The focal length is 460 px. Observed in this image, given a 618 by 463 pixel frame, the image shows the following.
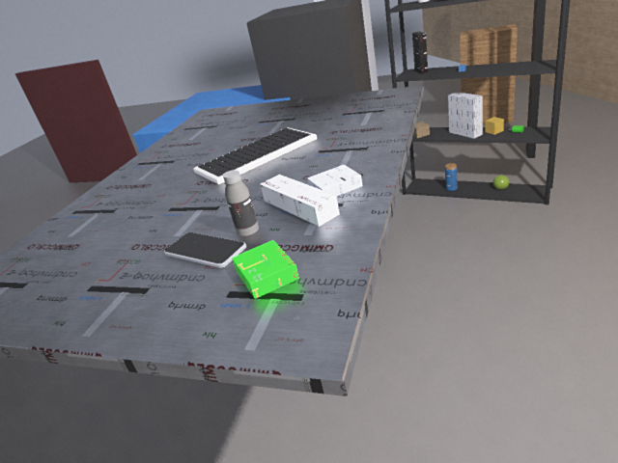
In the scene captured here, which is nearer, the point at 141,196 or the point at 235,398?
the point at 141,196

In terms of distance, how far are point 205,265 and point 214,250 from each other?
0.04m

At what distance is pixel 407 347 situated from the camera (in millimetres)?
1666

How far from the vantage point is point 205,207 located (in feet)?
3.25

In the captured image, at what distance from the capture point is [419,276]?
199.5 cm

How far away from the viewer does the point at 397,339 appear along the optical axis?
5.615 ft

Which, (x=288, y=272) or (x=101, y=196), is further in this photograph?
(x=101, y=196)

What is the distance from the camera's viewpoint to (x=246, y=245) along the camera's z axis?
824mm

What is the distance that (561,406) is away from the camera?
1.36 meters

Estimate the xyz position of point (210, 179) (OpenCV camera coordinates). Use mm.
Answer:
(-234, -123, 1106)

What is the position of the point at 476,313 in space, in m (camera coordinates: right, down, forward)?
(0.633, 0.308, 1.748)

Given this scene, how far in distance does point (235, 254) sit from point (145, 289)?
157 millimetres

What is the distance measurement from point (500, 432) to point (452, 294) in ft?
2.04

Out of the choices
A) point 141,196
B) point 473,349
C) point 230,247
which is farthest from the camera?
point 473,349

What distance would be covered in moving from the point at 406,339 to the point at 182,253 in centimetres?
111.2

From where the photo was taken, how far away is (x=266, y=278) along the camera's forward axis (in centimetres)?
68.2

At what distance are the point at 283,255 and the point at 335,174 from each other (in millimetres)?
289

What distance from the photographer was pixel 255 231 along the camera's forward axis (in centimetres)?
85.9

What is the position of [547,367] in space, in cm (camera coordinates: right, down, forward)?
(76.8, 43.6, 148.8)

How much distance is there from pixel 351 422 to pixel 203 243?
2.949 ft

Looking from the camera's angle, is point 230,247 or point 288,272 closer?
point 288,272

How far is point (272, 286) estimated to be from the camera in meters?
0.69

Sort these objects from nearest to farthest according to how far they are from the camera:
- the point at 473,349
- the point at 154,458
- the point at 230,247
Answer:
the point at 230,247
the point at 154,458
the point at 473,349
